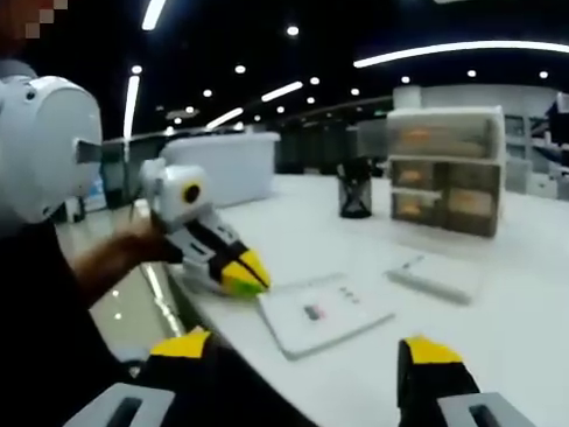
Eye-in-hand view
Operator: Out of pixel (154, 140) and pixel (414, 64), which one is the farther away?
[A] pixel (414, 64)
[B] pixel (154, 140)
Robot: B
Operator: Pixel (426, 135) is how far from pixel (364, 418)?
[A] 0.406 meters
[B] 0.779 meters
Robot: A
Operator: Guess how far pixel (251, 347) is from the lens.
[A] 0.120 meters
[B] 0.076 meters
[C] 0.190 meters
Robot: C
Operator: Which has the larger distance to the camera, pixel (395, 425) or pixel (426, 135)?
[A] pixel (426, 135)
[B] pixel (395, 425)
Robot: A
Operator: the depth at pixel (364, 418)?
[A] 0.107 meters
[B] 0.155 meters
Robot: A
Operator: How far back from the lens is pixel (317, 97)?
[A] 5.557 meters
[B] 2.723 meters
Robot: A
